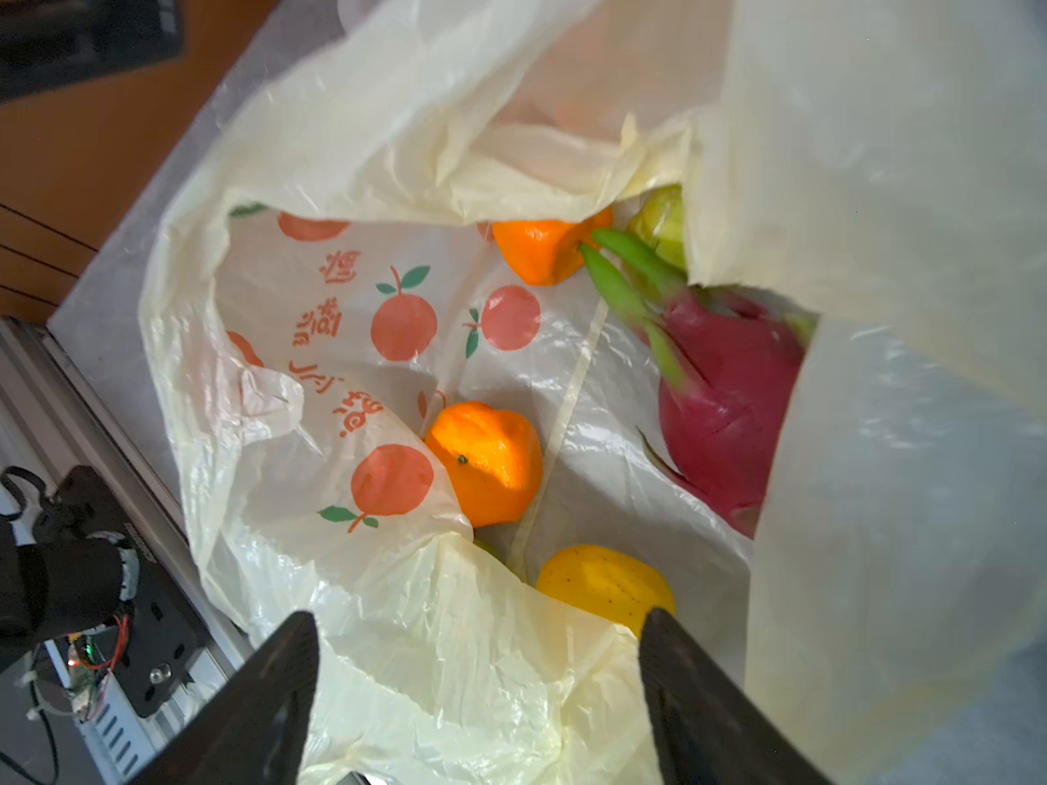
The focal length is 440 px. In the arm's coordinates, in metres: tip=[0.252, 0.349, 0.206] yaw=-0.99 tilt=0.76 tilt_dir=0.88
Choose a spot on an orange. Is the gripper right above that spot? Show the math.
Orange: pixel (486, 445)
Where the gripper would land: (554, 562)
Error right in the image ≈ -0.036 m
Error up in the image ≈ 0.056 m
Image right, in the arm's axes = (cos(yaw), sin(yaw)) = (cos(-0.99), sin(-0.99)) = (0.549, -0.836)
Image up, in the arm's axes = (-sin(yaw), cos(yaw)) = (0.836, 0.549)
Move = error right × image right + error up × image up = -0.036 × (0.549, -0.836) + 0.056 × (0.836, 0.549) = (0.027, 0.061) m
New position = tip + move = (0.252, 0.349) + (0.027, 0.061) = (0.279, 0.410) m
Distance to move = √(0.027² + 0.061²) = 0.067 m
Lined up (within 0.02 m)? 0.067 ≥ 0.02, so no
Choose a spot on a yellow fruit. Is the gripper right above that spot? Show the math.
Yellow fruit: pixel (595, 579)
Where the gripper would land: (554, 562)
Error right in the image ≈ 0.019 m
Error up in the image ≈ -0.005 m
Image right, in the arm's axes = (cos(yaw), sin(yaw)) = (cos(-0.99), sin(-0.99)) = (0.549, -0.836)
Image up, in the arm's axes = (-sin(yaw), cos(yaw)) = (0.836, 0.549)
Move = error right × image right + error up × image up = 0.019 × (0.549, -0.836) + (-0.005) × (0.836, 0.549) = (0.006, -0.019) m
New position = tip + move = (0.252, 0.349) + (0.006, -0.019) = (0.258, 0.330) m
Distance to move = √(0.006² + (-0.019)²) = 0.01992 m
Lined up (within 0.02 m)? 0.01992 < 0.02, so yes
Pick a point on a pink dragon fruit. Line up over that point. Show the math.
Pink dragon fruit: pixel (726, 350)
Where the gripper would land: (554, 562)
Error right in the image ≈ 0.083 m
Error up in the image ≈ 0.089 m
Image right, in the arm's axes = (cos(yaw), sin(yaw)) = (cos(-0.99), sin(-0.99)) = (0.549, -0.836)
Image up, in the arm's axes = (-sin(yaw), cos(yaw)) = (0.836, 0.549)
Move = error right × image right + error up × image up = 0.083 × (0.549, -0.836) + 0.089 × (0.836, 0.549) = (0.120, -0.021) m
New position = tip + move = (0.252, 0.349) + (0.120, -0.021) = (0.372, 0.328) m
Distance to move = √(0.120² + (-0.021)²) = 0.122 m
Lined up before the move (within 0.02 m)? 0.122 ≥ 0.02, so no
